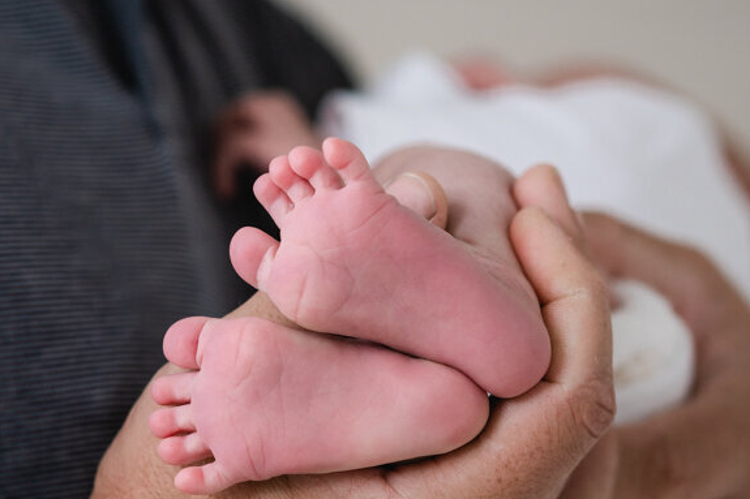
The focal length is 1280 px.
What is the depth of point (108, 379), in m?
0.448
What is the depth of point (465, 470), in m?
0.358
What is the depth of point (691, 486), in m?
0.482
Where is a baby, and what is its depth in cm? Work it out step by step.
Location: (428, 280)
Opposite edges: (157, 395), (715, 140)
Size in the image = √((715 - 157)² + (395 - 140)²) = 614 px
Real size ≈ 17.0 cm
Depth = focal length · real size / size in the image = 1280 · 17.0 / 614 = 35.4 cm
